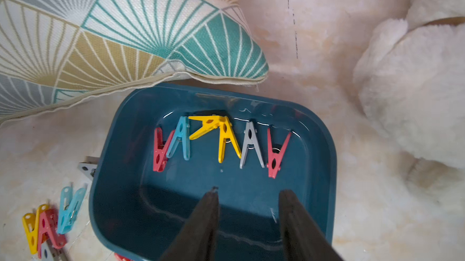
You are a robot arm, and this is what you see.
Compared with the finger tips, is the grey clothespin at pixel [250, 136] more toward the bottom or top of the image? Top.
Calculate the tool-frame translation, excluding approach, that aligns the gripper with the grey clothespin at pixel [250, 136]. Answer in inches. Right 0.2 inches, then down 2.1 inches.
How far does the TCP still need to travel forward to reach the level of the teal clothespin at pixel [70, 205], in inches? 4.0 inches.
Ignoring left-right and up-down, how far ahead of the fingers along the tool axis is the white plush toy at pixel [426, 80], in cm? 6.7 centimetres.
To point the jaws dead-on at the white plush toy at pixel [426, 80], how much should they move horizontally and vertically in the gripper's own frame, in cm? Right 13.6 centimetres, then up 4.2 centimetres.
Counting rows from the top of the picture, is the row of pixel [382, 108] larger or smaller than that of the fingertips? Smaller.
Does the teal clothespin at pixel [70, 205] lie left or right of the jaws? Left.
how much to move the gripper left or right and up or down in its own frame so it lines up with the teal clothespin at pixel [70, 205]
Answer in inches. Left 9.9 inches, then down 5.7 inches.
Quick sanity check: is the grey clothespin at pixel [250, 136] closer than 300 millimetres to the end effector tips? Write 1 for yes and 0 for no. 1
